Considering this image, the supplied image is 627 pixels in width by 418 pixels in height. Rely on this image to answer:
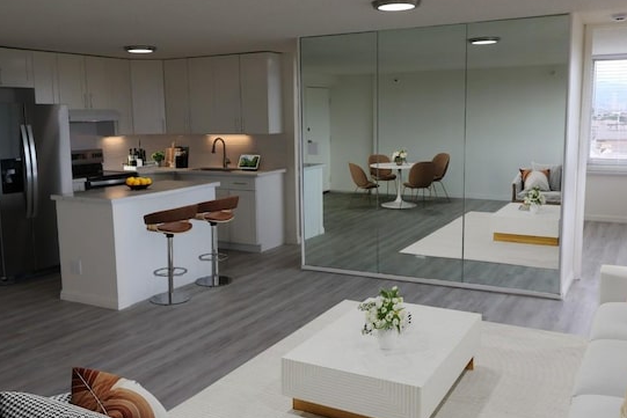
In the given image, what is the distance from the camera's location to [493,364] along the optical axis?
401 centimetres

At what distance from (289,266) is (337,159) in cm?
135

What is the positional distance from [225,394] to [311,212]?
125 inches

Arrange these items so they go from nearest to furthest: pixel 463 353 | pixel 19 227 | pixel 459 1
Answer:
1. pixel 463 353
2. pixel 459 1
3. pixel 19 227

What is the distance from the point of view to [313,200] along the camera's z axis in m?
6.50

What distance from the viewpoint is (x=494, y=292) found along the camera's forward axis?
5652 mm

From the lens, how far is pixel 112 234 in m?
5.20

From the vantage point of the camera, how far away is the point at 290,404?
11.4ft

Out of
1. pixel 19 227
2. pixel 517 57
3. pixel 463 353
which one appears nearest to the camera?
pixel 463 353

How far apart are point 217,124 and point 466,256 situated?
3.74 metres

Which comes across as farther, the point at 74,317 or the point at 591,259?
the point at 591,259

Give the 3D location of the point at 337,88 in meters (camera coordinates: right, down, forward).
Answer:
(0.25, -1.23, 6.16)

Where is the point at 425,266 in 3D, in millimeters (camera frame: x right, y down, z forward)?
(1120, 578, 6037)

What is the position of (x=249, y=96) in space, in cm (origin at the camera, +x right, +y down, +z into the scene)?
(-80, -141, 754)

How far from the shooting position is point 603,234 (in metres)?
8.25

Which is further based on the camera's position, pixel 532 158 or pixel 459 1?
pixel 532 158

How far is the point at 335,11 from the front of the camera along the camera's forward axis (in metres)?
4.74

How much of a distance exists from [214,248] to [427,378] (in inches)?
135

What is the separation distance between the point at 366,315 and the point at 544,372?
4.43ft

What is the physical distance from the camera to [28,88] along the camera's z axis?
6353 millimetres

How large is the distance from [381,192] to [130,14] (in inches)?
114

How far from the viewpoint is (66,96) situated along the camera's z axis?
23.4 feet
